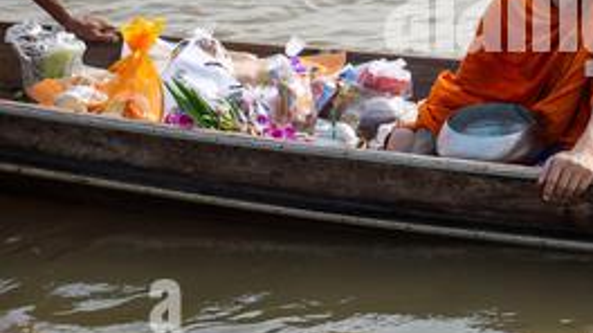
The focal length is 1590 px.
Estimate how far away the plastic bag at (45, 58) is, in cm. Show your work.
Endpoints: (5, 42), (84, 42)
True span ≈ 31.3 cm
Apparent span = 84 − 5 = 79 px
Distance = focal length × true span / apparent span = 1590 × 31.3 / 79 = 630.0 cm
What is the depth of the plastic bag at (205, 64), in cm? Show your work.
Endpoints: (209, 32), (209, 105)
True span ≈ 26.6 cm
Apparent span = 105 − 32 = 73 px
Distance = focal length × true span / apparent span = 1590 × 26.6 / 73 = 579.4 cm
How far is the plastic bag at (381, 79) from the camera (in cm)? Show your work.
Endpoints: (351, 77), (411, 77)
True span ≈ 22.9 cm
Apparent span = 411 − 351 = 60 px
Distance = focal length × true span / apparent span = 1590 × 22.9 / 60 = 606.9 cm
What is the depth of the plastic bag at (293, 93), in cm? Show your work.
Endpoints: (284, 54), (297, 129)
True span ≈ 28.1 cm
Apparent span = √((297 − 284)² + (129 − 54)²) = 76 px
Distance = focal length × true span / apparent span = 1590 × 28.1 / 76 = 587.9 cm
